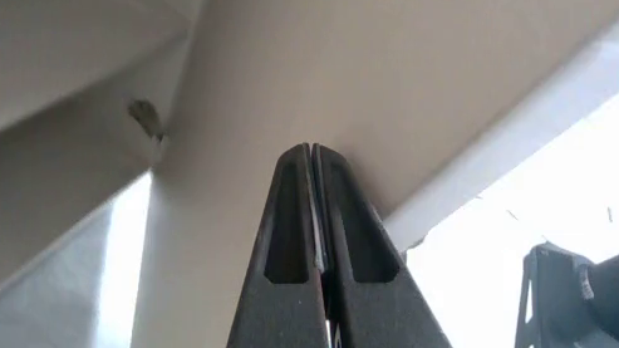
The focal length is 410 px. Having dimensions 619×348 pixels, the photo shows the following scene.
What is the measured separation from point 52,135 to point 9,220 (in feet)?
0.510

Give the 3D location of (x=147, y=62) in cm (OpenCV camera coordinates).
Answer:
(-21.0, -14.4, 51.2)

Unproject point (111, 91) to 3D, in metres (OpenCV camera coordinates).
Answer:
(-0.289, -0.120, 0.571)

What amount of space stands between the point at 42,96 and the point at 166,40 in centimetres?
16.1

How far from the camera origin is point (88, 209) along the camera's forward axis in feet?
1.906

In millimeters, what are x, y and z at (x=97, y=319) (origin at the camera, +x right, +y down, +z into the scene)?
(-333, 228, 608)

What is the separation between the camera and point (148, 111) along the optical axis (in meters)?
0.557

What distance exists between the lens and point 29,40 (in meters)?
0.355

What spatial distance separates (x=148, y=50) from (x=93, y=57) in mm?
63

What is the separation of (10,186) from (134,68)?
24.3 cm

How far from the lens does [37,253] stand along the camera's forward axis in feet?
1.673

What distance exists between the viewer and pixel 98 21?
0.409 meters

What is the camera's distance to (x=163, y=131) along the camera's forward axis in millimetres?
566

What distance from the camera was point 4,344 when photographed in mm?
528

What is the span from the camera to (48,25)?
377 millimetres

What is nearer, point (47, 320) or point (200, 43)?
point (200, 43)

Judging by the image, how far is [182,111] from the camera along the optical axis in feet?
1.661

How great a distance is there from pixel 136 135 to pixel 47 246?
7.83 inches

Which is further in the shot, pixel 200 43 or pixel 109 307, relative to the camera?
pixel 109 307

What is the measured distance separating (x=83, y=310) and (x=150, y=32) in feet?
1.450
